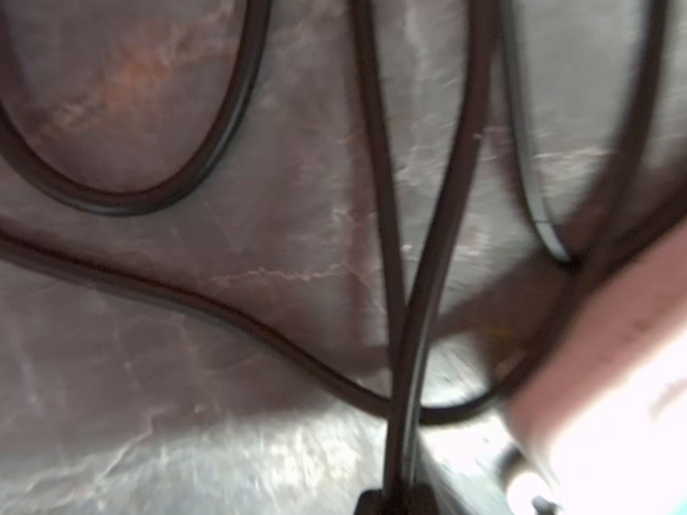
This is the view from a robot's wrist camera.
Is the gap between the camera and the spot at pixel (323, 214) smaller than 6 centimeters?
A) No
B) Yes
A
Guess how far the spot at pixel (343, 302) is from the lens.
A) 18.4 centimeters
B) 7.6 centimeters
C) 28.6 centimeters
D) 11.8 centimeters
D
What's the distance between the spot at pixel (23, 200) and the spot at pixel (323, 214)?
A) 6.4 centimeters
B) 12.9 centimeters
C) 26.0 centimeters
A
What distance separates the spot at pixel (450, 177) from the camera?
A) 19.8 centimeters
B) 10.8 centimeters
B
Find the real distance, not the image one, between the spot at pixel (648, 488) and the spot at pixel (226, 308).
A) 4.9 centimeters
B) 9.9 centimeters
B
Checking: how far is the spot at pixel (23, 200) from my camera right now?
A) 7.7 centimeters
B) 11.2 centimeters
C) 5.3 centimeters
B
Estimate the camera's range to the spot at pixel (226, 308).
A) 18.6 centimeters
B) 29.7 centimeters
C) 7.3 centimeters
D) 11.7 centimeters
D
please estimate depth for the spot at pixel (567, 194)
A) 11.4 centimeters
B) 5.9 centimeters
A
